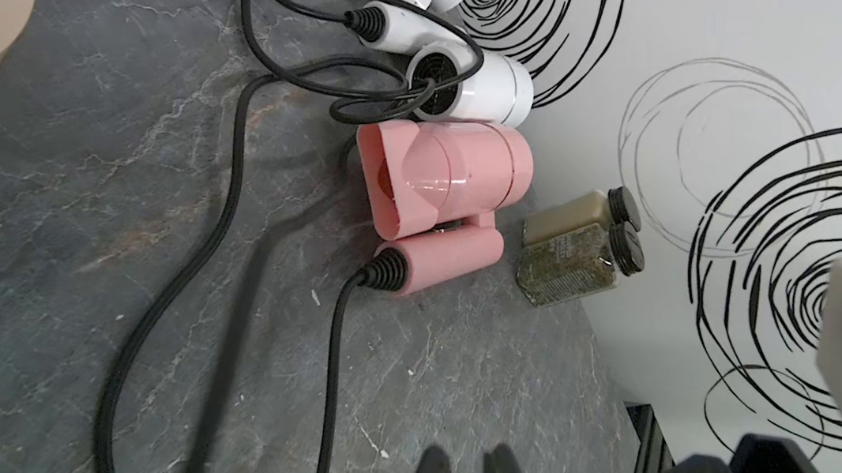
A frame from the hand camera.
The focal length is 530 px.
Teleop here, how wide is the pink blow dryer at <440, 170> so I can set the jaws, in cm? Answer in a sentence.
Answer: To fit around the pink blow dryer at <440, 170>, the fingers should spread 10.3 centimeters.
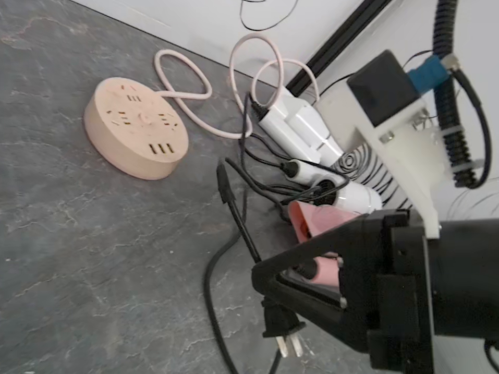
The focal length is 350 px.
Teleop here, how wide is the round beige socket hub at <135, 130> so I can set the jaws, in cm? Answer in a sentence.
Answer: To fit around the round beige socket hub at <135, 130>, the fingers should spread 10.0 centimeters.
